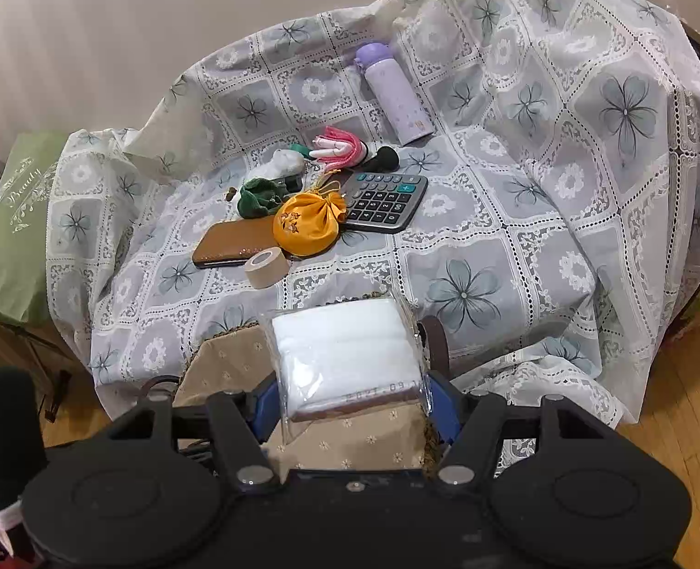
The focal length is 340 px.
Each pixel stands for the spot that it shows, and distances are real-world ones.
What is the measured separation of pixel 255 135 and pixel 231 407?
24.56 inches

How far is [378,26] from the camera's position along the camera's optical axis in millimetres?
475

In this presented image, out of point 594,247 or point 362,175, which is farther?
point 362,175

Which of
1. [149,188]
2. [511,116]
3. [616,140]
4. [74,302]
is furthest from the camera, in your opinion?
[149,188]

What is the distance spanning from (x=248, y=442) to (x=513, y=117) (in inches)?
18.72

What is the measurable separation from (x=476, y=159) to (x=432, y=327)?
32.2cm

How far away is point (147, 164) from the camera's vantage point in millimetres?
612

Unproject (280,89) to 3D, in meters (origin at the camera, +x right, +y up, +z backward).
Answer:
(-0.125, 0.347, -0.537)

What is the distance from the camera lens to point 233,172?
0.651 meters

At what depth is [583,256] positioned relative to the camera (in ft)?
0.970

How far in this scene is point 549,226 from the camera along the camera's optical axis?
320 millimetres

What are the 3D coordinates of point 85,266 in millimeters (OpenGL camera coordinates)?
(-470, 36, -482)

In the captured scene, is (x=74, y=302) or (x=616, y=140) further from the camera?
(x=74, y=302)

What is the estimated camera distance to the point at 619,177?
233 mm

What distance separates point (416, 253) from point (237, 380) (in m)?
0.240

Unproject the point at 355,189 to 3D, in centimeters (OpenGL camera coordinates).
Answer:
(0.8, 12.9, -45.9)

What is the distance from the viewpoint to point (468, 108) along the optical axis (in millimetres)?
488

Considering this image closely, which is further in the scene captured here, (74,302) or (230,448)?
(74,302)

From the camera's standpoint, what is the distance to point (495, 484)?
0.049m

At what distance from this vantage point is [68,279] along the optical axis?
42.7cm

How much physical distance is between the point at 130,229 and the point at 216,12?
463mm

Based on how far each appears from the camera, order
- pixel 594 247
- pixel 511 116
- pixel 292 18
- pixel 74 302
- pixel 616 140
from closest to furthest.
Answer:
pixel 616 140, pixel 594 247, pixel 511 116, pixel 74 302, pixel 292 18

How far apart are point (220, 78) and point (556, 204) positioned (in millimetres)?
574
